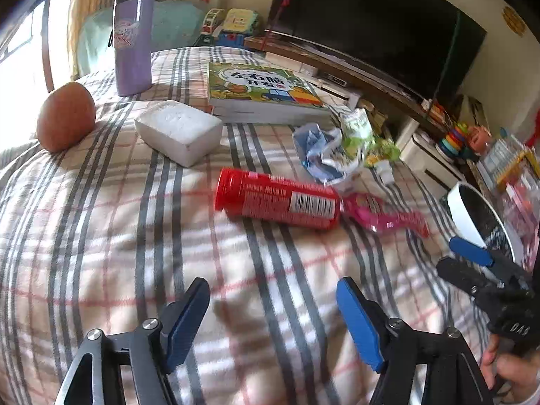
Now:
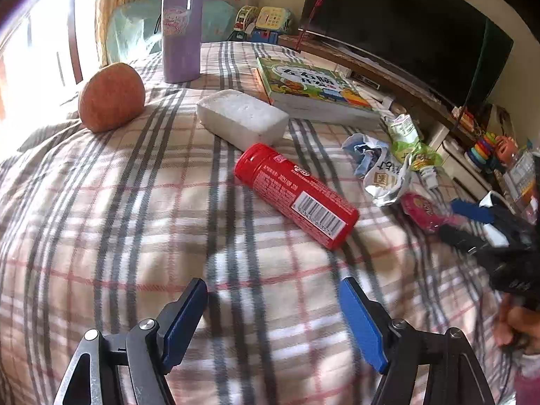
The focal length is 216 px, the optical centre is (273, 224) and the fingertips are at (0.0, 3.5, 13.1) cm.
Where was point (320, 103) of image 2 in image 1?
[263, 105]
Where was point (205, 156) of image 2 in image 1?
[141, 171]
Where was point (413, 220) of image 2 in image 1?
[358, 222]
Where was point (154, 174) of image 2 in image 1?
[96, 193]
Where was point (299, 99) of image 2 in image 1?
[241, 103]
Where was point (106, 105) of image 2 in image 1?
[57, 126]
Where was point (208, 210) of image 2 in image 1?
[138, 225]
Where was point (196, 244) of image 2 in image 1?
[126, 260]
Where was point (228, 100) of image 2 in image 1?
[164, 112]
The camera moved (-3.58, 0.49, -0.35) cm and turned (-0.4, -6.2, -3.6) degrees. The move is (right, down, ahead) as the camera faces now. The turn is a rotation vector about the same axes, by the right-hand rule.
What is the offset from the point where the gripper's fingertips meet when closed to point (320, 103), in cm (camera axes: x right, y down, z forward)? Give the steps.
In image 1: (263, 105)
Lens distortion: too large to triangulate
Estimated depth ≈ 22.5 cm
Right of the camera ≈ 5.6 cm
Down from the camera ≈ -14.5 cm
Offset = (right, down, depth) - fingertips = (5.6, -14.5, 22.5) - (0.0, 3.5, 13.1) = (5.6, -18.0, 9.4) cm
Between the fingers? no
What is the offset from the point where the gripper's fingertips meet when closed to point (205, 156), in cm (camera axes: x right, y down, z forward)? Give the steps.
In image 1: (141, 171)
Lens distortion: too large to triangulate
Estimated depth ≈ 17.4 cm
Right of the camera ≈ -5.9 cm
Down from the camera ≈ -5.9 cm
Offset = (right, down, depth) - fingertips = (-5.9, -5.9, 17.4) - (0.0, 3.5, 13.1) = (-5.9, -9.4, 4.3) cm
Between the fingers? no
